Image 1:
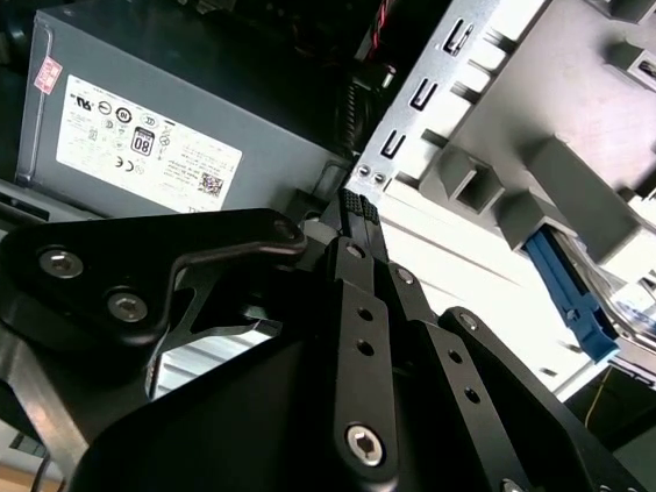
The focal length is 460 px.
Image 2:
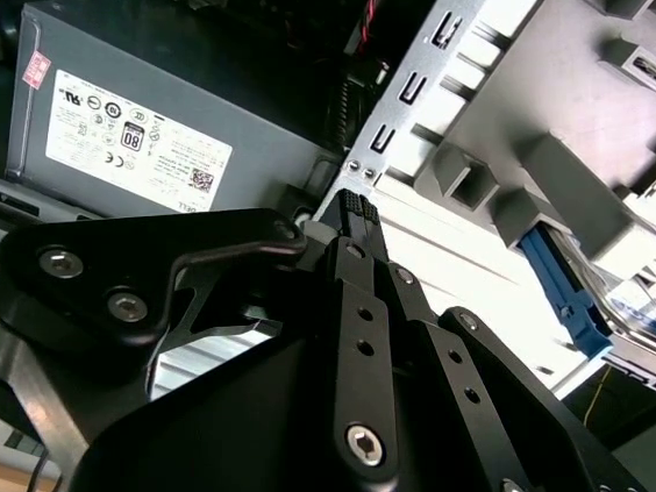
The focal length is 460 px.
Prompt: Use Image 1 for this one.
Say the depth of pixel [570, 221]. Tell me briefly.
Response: Depth: 11.3 in.

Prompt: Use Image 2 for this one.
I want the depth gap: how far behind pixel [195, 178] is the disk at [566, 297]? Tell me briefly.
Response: 3.1 in farther.

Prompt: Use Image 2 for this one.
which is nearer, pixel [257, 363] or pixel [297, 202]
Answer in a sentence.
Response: It's pixel [257, 363].

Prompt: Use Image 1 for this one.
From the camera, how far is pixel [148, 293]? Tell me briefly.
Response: 3.0 in, roughly.

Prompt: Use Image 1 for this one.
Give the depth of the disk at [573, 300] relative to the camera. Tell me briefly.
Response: Maybe 11.4 in.

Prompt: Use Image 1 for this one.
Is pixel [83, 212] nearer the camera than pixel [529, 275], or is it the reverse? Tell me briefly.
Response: Looks like pixel [83, 212].

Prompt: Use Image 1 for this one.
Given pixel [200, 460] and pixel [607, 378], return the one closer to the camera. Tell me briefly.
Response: Pixel [200, 460], it seems.

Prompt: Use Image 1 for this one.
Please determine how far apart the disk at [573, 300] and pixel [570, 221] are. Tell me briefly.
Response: Roughly 2.0 in.

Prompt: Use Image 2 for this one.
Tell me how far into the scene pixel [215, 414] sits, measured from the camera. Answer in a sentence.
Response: It's 2.6 in away.

